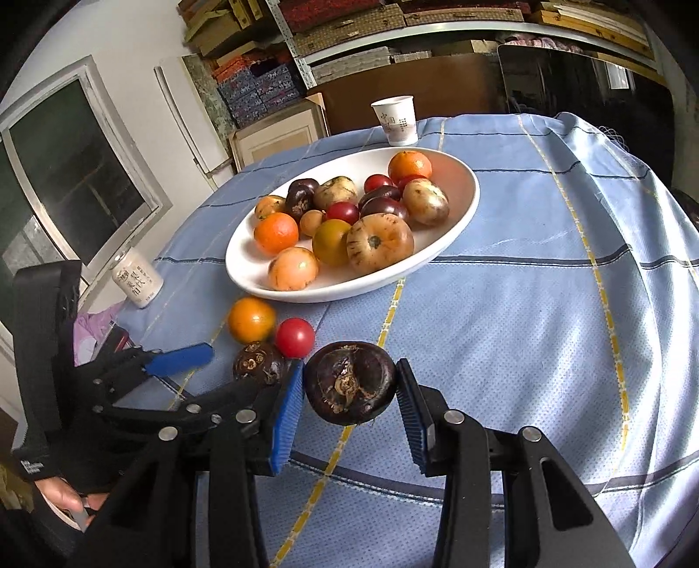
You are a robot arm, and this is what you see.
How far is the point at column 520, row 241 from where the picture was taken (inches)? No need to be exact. Approximately 7 in.
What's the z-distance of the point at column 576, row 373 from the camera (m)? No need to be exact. Close to 0.11 m.
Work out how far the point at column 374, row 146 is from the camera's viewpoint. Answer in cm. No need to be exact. Close to 45 cm.
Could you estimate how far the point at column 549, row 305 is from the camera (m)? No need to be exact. The point at column 549, row 305 sits about 0.15 m away.
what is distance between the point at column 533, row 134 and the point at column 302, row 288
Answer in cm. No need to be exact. Close to 47 cm.
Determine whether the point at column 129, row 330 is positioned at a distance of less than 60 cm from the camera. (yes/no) yes
